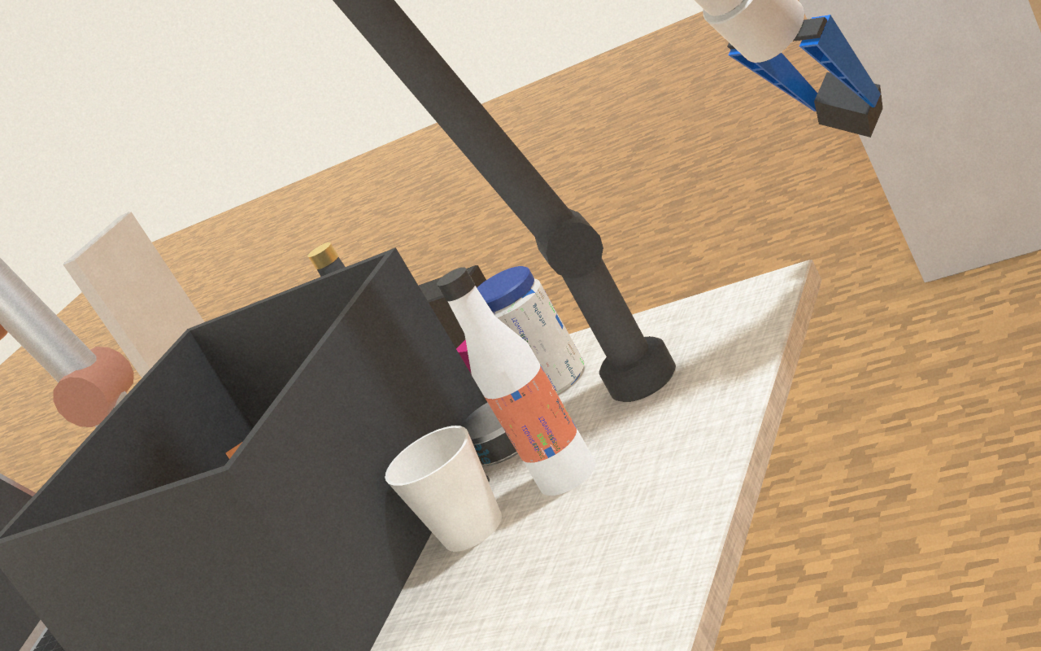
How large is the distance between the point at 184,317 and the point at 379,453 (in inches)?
129.67

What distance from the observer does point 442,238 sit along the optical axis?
15.995 ft

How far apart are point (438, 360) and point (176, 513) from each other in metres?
0.379

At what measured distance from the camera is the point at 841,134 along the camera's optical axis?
151.63 inches

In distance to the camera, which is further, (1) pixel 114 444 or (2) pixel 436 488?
(1) pixel 114 444

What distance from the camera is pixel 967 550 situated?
2113 mm

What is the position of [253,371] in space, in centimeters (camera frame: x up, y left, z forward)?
(-5.3, 30.6, 162.5)

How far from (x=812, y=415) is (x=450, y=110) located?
153.0 centimetres

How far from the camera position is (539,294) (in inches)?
59.26

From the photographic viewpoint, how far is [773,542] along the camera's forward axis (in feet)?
7.789

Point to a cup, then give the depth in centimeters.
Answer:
[448, 490], 129.8 centimeters

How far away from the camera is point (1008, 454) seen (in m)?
2.265

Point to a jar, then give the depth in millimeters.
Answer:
(534,323), 1499 millimeters

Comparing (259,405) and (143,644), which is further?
(259,405)

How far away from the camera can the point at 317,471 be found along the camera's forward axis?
4.166 ft

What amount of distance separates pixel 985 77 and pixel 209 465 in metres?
1.715

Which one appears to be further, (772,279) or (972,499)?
(972,499)

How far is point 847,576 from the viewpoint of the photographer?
219.9 centimetres

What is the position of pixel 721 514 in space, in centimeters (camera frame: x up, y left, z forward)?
(-15.6, -16.6, 116.9)
